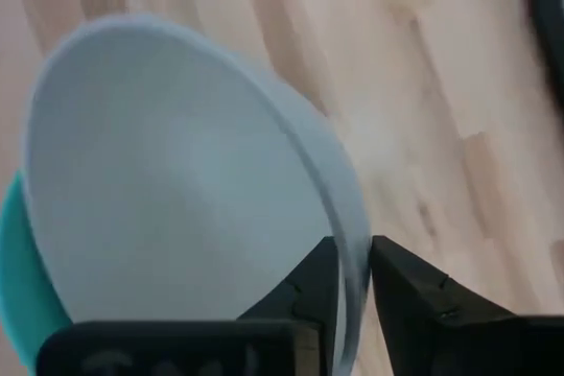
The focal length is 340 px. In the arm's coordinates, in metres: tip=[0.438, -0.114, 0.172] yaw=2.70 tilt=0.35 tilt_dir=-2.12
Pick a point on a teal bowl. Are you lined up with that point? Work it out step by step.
Teal bowl: pixel (30, 311)
Spot straight below the gripper: (353, 247)
Gap right in the picture ≈ -0.155 m
Gap up in the picture ≈ -0.044 m
Picture right, in the arm's axes = (cos(yaw), sin(yaw)) = (cos(2.70), sin(2.70)) = (-0.904, 0.427)
Picture up, in the arm's axes = (-sin(yaw), cos(yaw)) = (-0.427, -0.904)
Move = gap right × picture right + gap up × picture up = -0.155 × (-0.904, 0.427) + (-0.044) × (-0.427, -0.904) = (0.159, -0.026) m
Goal = tip + move = (0.438, -0.114) + (0.159, -0.026) = (0.597, -0.140) m
Length of the move = √(0.159² + (-0.026)²) = 0.161 m
Lined up (within 0.02 m)? 0.161 ≥ 0.02, so no
